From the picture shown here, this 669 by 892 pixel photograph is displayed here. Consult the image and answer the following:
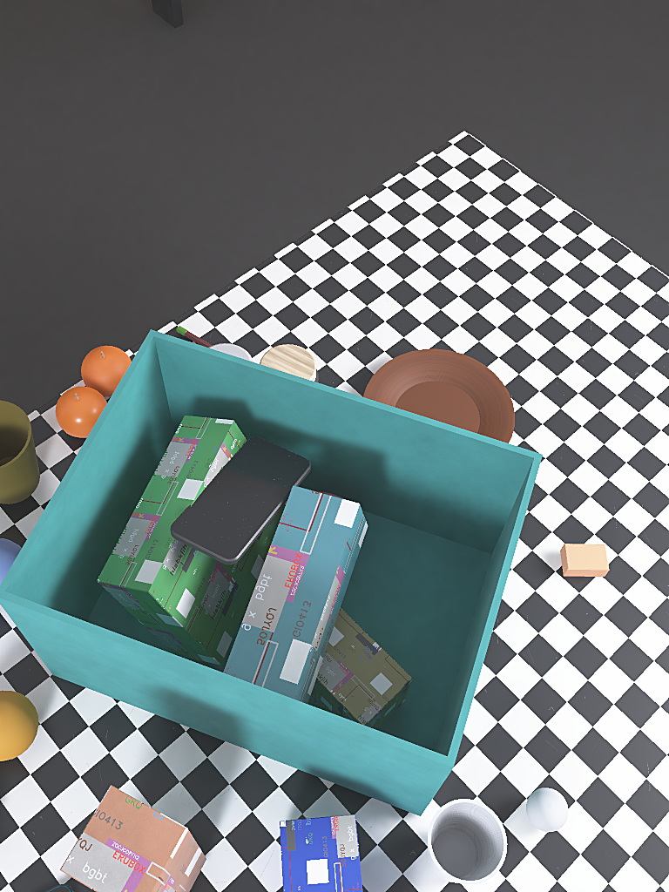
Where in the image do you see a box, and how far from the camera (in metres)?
(359, 677), 0.891 metres

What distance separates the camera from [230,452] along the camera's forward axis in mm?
932

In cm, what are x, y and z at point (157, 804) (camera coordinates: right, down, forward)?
(-17.2, 34.8, 90.7)

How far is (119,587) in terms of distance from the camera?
0.854 meters

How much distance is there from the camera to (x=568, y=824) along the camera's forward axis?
35.85 inches

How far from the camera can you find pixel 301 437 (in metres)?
0.985

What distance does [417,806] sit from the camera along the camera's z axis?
877 mm

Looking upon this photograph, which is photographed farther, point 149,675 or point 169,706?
point 169,706

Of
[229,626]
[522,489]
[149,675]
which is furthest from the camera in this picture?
[229,626]

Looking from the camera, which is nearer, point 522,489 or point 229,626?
point 522,489

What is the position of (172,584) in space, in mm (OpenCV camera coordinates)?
(-151, 129, 866)

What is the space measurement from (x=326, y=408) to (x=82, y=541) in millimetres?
271

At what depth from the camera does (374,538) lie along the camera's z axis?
105.7 centimetres

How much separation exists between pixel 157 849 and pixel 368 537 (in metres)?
0.436

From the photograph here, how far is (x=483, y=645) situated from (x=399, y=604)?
0.252 m

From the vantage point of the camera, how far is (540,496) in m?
1.095

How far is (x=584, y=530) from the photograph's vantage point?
1.075 m

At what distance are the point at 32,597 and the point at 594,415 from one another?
0.696 m
